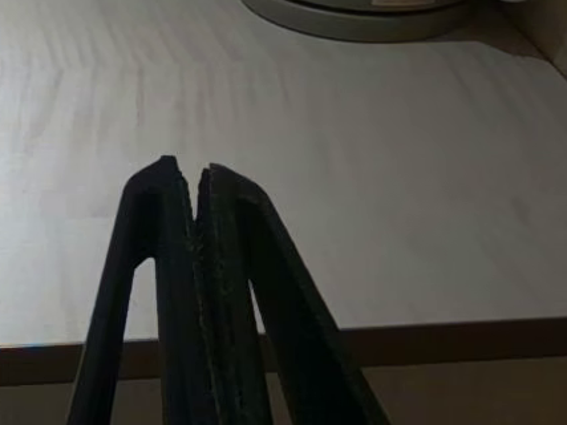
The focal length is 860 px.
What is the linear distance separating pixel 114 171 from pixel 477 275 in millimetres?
151

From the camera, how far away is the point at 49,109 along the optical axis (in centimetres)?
39.7

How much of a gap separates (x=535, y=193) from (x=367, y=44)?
139 millimetres

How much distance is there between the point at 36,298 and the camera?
0.970ft

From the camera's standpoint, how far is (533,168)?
0.393 m

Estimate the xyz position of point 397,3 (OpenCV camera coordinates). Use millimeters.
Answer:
(56, -108, 463)

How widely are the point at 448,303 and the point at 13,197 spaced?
0.174 metres

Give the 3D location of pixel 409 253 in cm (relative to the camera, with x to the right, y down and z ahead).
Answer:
(4.5, 1.5, 33.8)

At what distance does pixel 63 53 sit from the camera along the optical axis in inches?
17.46

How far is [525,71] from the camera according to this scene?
463mm

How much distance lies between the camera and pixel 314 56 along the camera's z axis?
18.08 inches

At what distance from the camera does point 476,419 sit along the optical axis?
1.113 ft

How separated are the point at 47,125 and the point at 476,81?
0.213 meters

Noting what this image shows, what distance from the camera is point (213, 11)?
49.8cm

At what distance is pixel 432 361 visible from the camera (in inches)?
12.45

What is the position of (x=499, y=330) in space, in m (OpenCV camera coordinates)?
(0.073, 0.041, 0.316)
